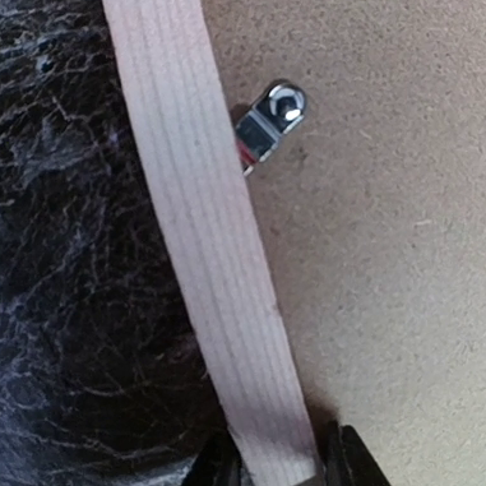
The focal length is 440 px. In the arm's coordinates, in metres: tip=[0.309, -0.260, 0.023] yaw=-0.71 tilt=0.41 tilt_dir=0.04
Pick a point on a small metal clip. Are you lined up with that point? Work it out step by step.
Small metal clip: at (277, 111)
Going straight down, the gripper lands at: (283, 446)
Error right in the image: about 0.000 m
Error up in the image: about 0.075 m
Image right, in the arm's axes = (cos(yaw), sin(yaw)) = (cos(-0.71), sin(-0.71)) = (0.758, -0.652)
Image up, in the arm's axes = (-sin(yaw), cos(yaw)) = (0.652, 0.758)
Move = error right * image right + error up * image up = 0.000 * (0.758, -0.652) + 0.075 * (0.652, 0.758) = (0.049, 0.057) m
Target = tip + move = (0.309, -0.260) + (0.049, 0.057) = (0.358, -0.203) m
Distance to move = sqrt(0.049^2 + 0.057^2) = 0.075 m
Lined up (within 0.02 m)? 0.075 >= 0.02, so no
